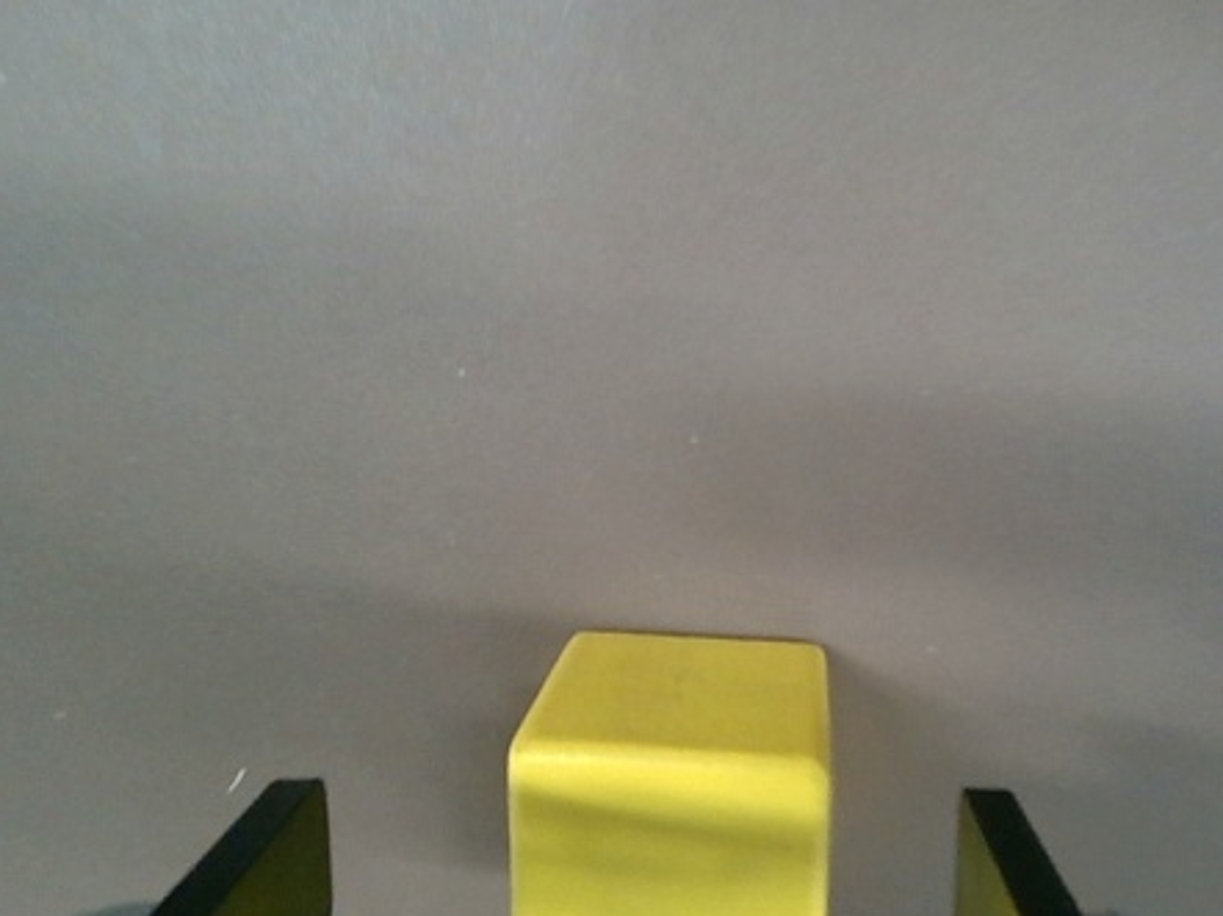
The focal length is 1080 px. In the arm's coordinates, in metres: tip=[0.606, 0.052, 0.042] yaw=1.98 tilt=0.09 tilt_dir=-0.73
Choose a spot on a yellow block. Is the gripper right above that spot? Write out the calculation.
Yellow block: at (670, 767)
Going straight down, the gripper lands at: (655, 807)
Offset right in the picture: about 0.002 m
Offset up in the picture: about 0.006 m
Picture right, in the arm's axes = (cos(yaw), sin(yaw)) = (cos(1.98), sin(1.98)) = (-0.398, 0.917)
Picture up, in the arm's axes = (-sin(yaw), cos(yaw)) = (-0.917, -0.398)
Move = offset right * picture right + offset up * picture up = 0.002 * (-0.398, 0.917) + 0.006 * (-0.917, -0.398) = (-0.006, -0.001) m
Goal = tip + move = (0.606, 0.052) + (-0.006, -0.001) = (0.600, 0.051) m
Distance to move = sqrt((-0.006)^2 + (-0.001)^2) = 0.006 m
Lined up (within 0.02 m)? 0.006 < 0.02, so yes
